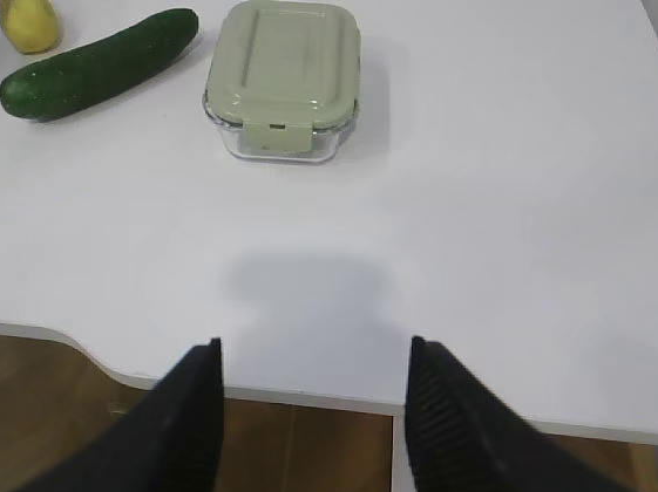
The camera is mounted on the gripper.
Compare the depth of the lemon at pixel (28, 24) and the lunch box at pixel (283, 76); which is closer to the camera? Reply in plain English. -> Of the lemon at pixel (28, 24) and the lunch box at pixel (283, 76), nearest the camera position is the lunch box.
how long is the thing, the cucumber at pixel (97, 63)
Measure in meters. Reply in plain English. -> Based on the photo, the length of the cucumber at pixel (97, 63) is estimated at 0.167 meters.
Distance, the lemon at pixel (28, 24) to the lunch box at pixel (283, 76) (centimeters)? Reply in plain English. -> The 3D distance between the lemon at pixel (28, 24) and the lunch box at pixel (283, 76) comes to 23.1 centimeters.
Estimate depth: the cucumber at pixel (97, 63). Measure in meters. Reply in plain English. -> Along the camera's viewing axis, the cucumber at pixel (97, 63) is 0.435 meters out.
